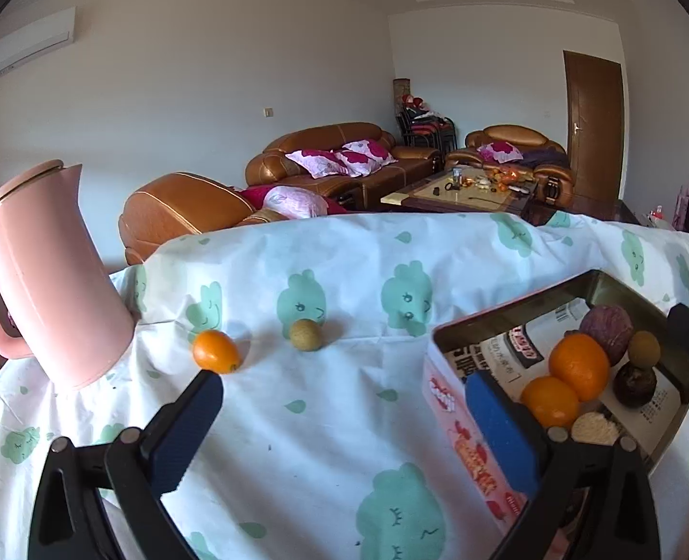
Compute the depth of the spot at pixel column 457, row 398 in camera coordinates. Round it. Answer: ~0.13 m.
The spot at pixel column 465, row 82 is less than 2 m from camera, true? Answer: Nope.
